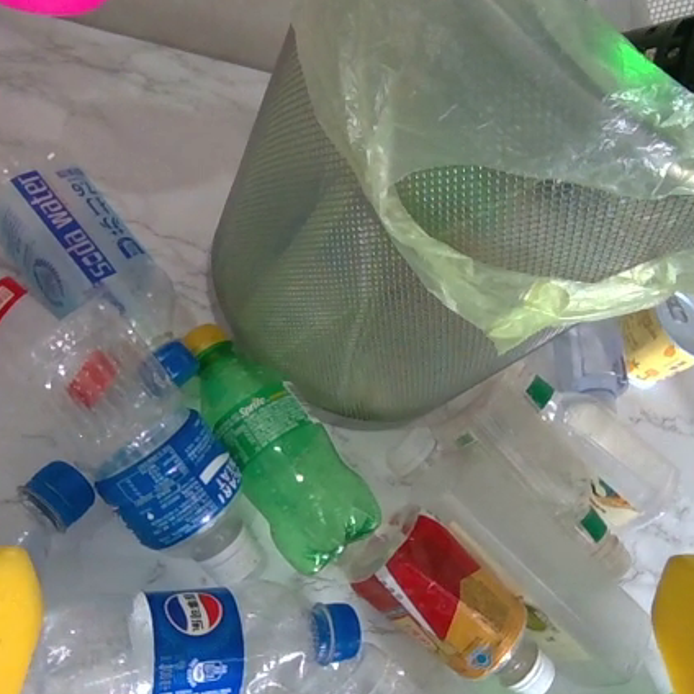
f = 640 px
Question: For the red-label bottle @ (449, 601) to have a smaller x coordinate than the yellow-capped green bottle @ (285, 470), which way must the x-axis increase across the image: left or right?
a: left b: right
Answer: a

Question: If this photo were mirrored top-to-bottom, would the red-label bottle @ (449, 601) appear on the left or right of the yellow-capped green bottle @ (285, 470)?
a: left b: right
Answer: b

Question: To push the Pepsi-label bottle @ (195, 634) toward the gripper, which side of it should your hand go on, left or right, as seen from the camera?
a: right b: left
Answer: b

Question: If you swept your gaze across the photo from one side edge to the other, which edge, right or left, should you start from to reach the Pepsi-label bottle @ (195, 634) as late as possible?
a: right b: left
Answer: a

